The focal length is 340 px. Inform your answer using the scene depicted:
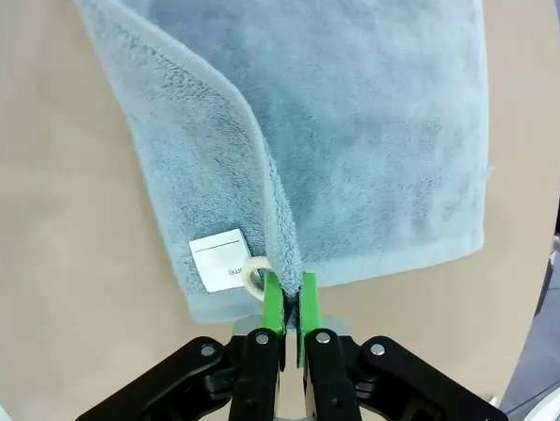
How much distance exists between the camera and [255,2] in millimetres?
171

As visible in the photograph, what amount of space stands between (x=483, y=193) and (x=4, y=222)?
13.98 inches

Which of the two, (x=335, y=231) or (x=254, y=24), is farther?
(x=335, y=231)

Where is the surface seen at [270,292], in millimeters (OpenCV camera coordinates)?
(-4, 32, 133)

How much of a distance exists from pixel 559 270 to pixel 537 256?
1832 millimetres

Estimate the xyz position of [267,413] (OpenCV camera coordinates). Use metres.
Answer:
(-0.003, 0.050, 0.074)

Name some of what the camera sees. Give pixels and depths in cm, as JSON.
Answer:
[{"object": "white tag", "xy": [218, 261], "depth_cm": 19.6}]

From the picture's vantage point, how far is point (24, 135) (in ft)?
0.566

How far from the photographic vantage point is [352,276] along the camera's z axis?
9.12 inches

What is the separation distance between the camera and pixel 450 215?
0.754 ft

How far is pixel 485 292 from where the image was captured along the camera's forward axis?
26.1 cm

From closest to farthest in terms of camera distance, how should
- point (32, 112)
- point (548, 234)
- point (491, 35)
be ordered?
point (32, 112) < point (491, 35) < point (548, 234)

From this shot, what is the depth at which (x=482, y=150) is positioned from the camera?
0.218m

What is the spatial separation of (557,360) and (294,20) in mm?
2921

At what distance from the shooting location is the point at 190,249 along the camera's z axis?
0.642 ft

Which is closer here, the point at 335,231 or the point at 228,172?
the point at 228,172

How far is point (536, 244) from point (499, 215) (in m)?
0.071

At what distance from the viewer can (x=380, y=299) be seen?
0.799 feet
